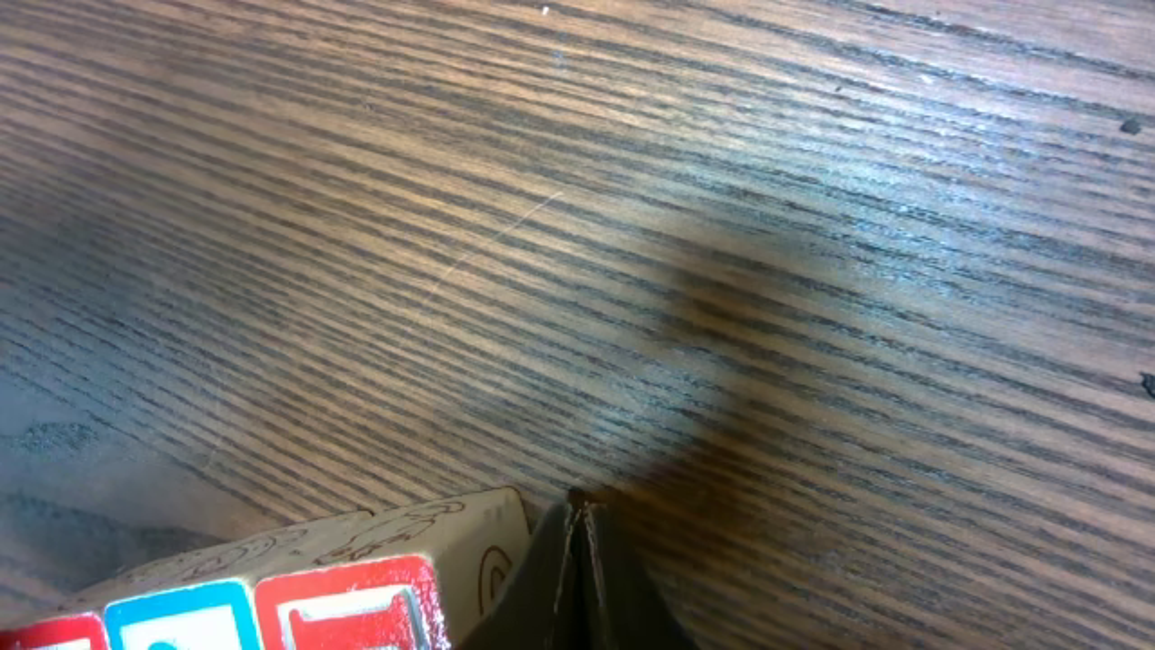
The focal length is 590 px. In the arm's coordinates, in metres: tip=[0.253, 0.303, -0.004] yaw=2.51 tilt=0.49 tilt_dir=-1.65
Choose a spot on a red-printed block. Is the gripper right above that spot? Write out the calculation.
Red-printed block: at (358, 605)
Going straight down, the gripper lands at: (577, 528)
Gap right in the picture: about -0.019 m
Gap up in the picture: about -0.001 m
Picture right, in the arm's axes = (cos(yaw), sin(yaw)) = (cos(2.51), sin(2.51)) = (-0.807, 0.590)
Picture up, in the arm's axes = (-sin(yaw), cos(yaw)) = (-0.590, -0.807)
Move = gap right * picture right + gap up * picture up = -0.019 * (-0.807, 0.590) + (-0.001) * (-0.590, -0.807) = (0.016, -0.010) m
Target = tip + move = (0.253, 0.303) + (0.016, -0.010) = (0.269, 0.293) m
Length of the move = sqrt(0.016^2 + (-0.010)^2) = 0.019 m
Lined up (within 0.02 m)? 0.019 < 0.02, so yes
